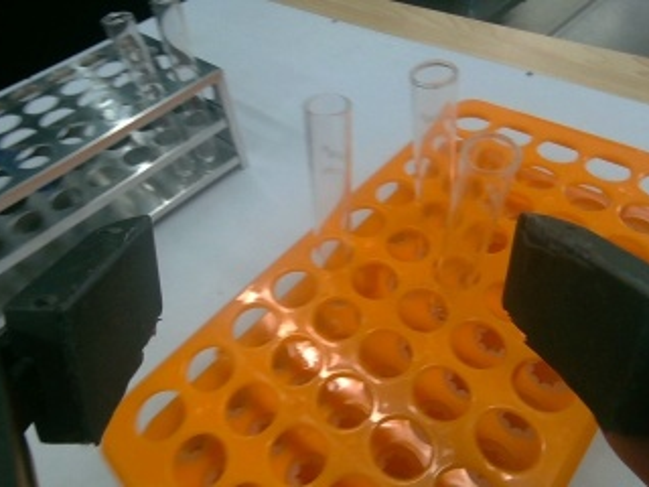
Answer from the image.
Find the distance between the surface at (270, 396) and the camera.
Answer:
15.0 centimetres
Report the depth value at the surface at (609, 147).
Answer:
21.2 centimetres
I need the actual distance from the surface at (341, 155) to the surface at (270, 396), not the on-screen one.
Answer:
8.7 centimetres
